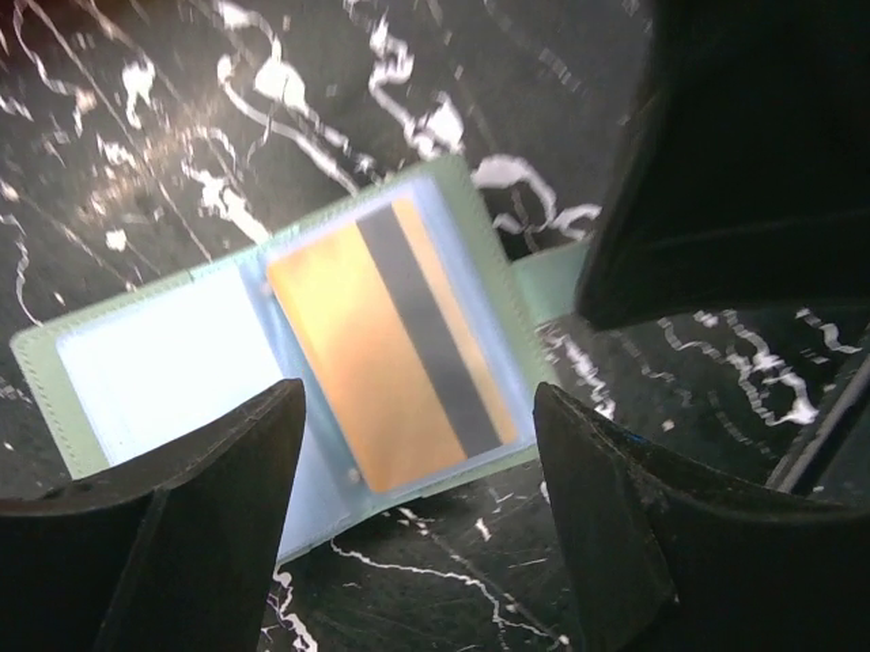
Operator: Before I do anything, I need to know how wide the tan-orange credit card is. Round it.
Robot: 5 cm.
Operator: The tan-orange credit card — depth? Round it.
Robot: 17 cm.
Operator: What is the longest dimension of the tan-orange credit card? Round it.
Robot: 8 cm.
